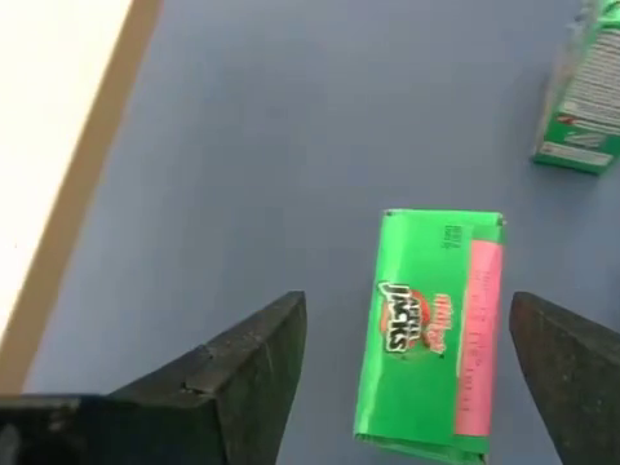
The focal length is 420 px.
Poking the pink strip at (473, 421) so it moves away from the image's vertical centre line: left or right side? left
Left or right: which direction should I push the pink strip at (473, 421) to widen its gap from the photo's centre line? right
